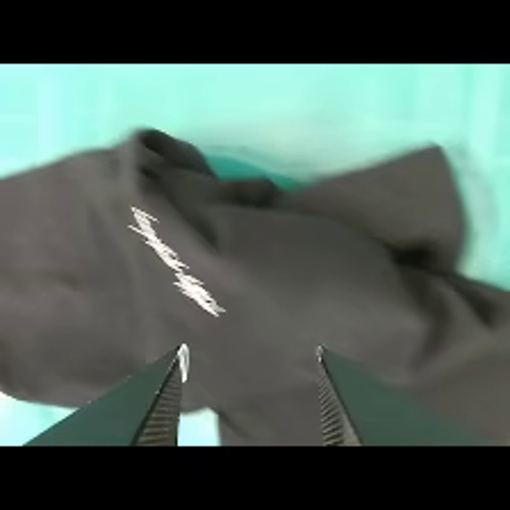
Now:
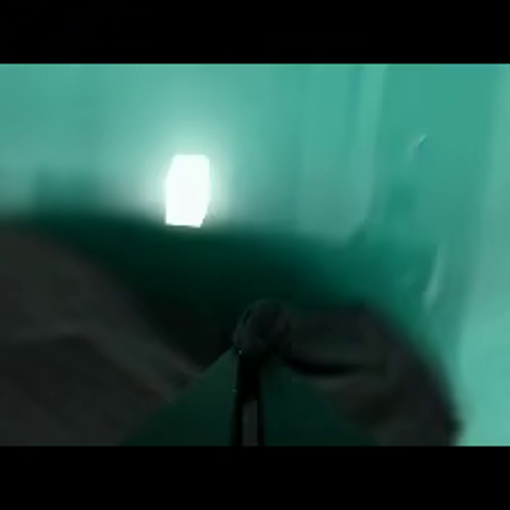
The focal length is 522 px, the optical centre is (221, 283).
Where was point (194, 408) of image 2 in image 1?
on the gripper
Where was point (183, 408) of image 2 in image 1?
on the gripper
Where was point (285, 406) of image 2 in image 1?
on the gripper
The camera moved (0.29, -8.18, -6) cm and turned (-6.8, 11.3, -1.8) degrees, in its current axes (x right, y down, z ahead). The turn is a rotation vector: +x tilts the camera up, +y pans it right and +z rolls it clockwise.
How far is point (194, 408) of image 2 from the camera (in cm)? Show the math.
Match in image 1: it moves with the camera, so can't triangulate
Depth by eye ≈ 12.3 cm
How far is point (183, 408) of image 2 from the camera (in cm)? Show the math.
Match in image 1: it moves with the camera, so can't triangulate
Depth by eye ≈ 12.4 cm
